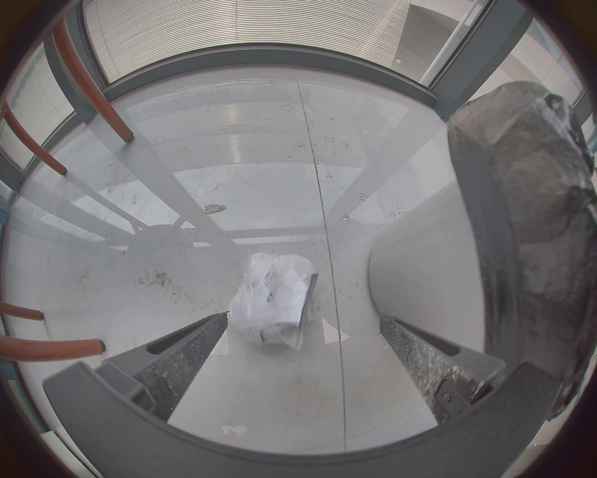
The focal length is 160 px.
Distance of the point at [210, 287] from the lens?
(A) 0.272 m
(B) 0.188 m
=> B
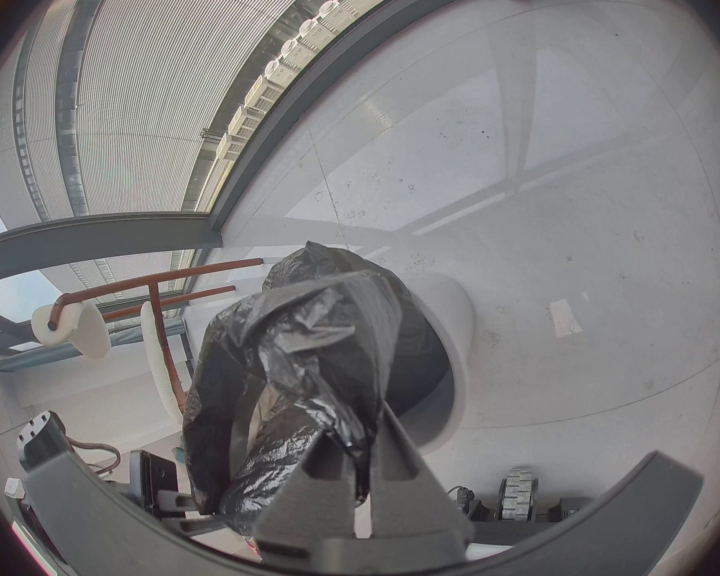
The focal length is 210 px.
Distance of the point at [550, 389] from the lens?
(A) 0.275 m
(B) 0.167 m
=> A
